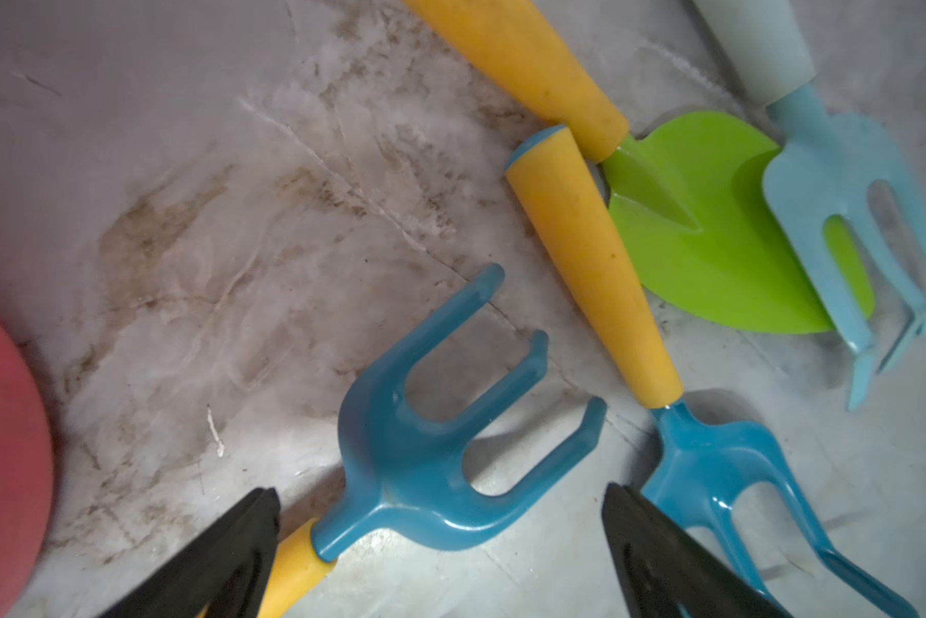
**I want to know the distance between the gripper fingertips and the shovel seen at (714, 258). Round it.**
5 inches

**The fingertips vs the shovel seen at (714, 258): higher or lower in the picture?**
lower

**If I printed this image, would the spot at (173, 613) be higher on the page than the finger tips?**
no

